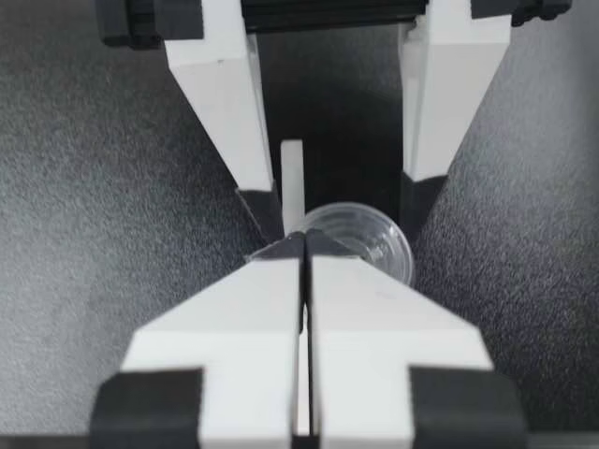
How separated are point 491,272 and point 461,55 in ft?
0.34

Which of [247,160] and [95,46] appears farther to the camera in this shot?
[95,46]

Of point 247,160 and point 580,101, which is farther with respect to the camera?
point 580,101

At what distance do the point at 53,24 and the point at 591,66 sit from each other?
23.8 cm

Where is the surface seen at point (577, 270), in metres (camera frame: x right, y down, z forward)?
(0.106, 0.014, 0.224)

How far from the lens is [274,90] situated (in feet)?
0.83

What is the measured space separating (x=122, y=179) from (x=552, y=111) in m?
0.18

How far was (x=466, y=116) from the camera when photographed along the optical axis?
0.520ft

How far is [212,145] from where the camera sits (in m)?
0.25

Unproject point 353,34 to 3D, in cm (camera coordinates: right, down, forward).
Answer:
(2.5, -8.7, 26.1)

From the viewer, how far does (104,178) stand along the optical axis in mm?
243

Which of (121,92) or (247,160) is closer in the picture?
(247,160)

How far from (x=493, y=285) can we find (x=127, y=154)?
0.506ft

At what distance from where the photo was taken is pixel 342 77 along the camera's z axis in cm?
25.4

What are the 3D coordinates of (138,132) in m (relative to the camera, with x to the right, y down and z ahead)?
(-0.066, -0.042, 0.249)

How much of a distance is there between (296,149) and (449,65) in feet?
0.34

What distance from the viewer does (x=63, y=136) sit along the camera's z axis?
0.25 m

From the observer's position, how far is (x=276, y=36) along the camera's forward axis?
0.26m

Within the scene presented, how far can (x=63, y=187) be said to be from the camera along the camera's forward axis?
9.52 inches

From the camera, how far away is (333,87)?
253 millimetres

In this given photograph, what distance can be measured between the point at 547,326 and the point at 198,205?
139 millimetres
